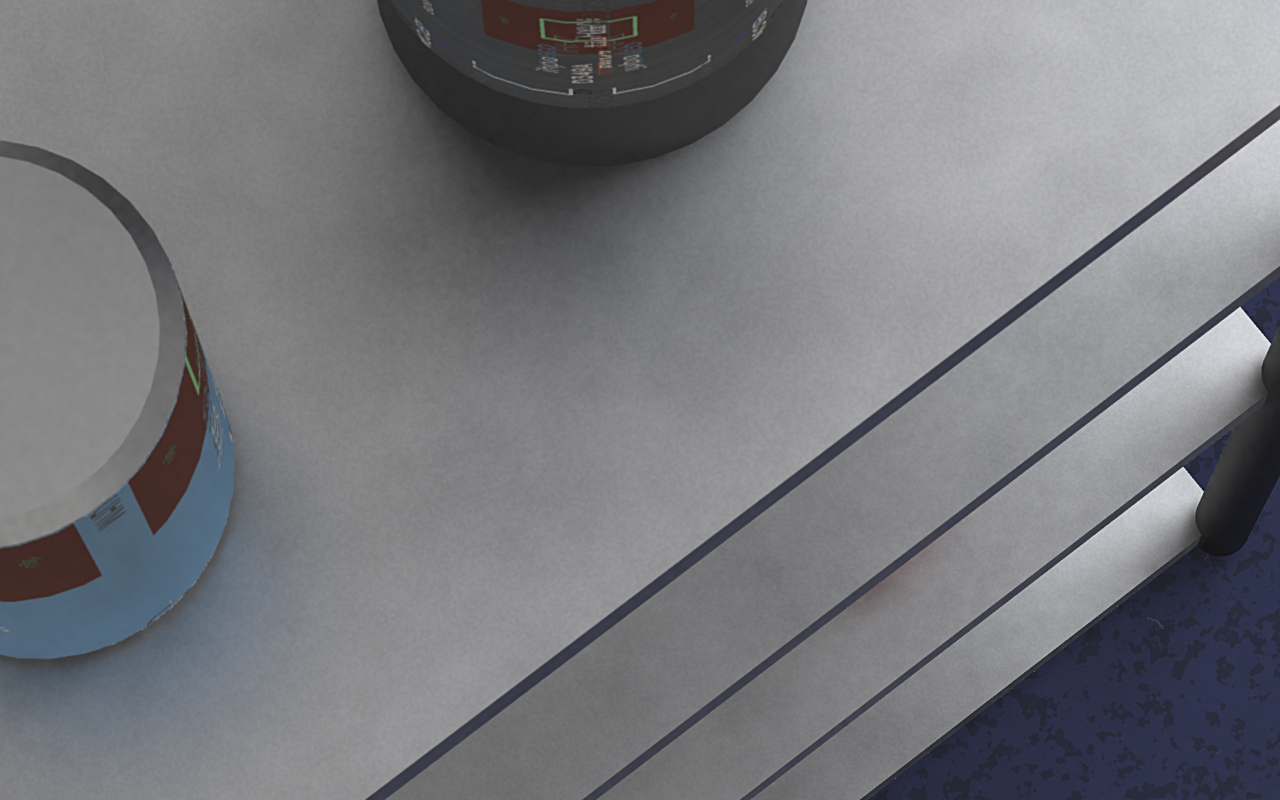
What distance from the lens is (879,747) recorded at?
1.540 metres

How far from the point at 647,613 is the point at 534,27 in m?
0.277

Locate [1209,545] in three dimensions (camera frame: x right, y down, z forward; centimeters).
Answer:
(17.3, 4.4, 155.8)

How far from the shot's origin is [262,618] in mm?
991

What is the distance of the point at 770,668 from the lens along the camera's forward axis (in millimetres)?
1360

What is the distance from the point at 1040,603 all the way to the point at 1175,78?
1.803 feet

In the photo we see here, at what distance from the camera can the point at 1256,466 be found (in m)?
1.449

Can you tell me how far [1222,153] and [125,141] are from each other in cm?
21.7

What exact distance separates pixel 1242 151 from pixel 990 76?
0.656 ft

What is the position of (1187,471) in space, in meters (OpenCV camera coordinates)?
(0.168, 0.022, 1.574)

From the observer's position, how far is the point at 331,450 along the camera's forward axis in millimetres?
999

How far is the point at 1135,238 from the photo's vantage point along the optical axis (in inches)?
47.14

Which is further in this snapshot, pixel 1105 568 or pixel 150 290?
pixel 1105 568

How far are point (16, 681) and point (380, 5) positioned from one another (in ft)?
0.492

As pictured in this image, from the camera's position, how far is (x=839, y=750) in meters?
1.540

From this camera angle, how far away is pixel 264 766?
3.230ft

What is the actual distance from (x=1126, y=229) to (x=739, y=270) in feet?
0.256

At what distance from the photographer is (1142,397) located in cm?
137.7

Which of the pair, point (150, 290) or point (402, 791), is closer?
point (150, 290)

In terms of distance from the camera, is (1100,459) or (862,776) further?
(862,776)

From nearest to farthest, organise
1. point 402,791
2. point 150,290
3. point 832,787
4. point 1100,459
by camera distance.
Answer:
point 150,290, point 402,791, point 1100,459, point 832,787

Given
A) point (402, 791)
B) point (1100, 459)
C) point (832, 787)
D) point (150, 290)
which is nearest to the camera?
point (150, 290)

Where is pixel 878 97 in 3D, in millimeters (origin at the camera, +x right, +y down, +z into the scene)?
(47, -60, 1015)
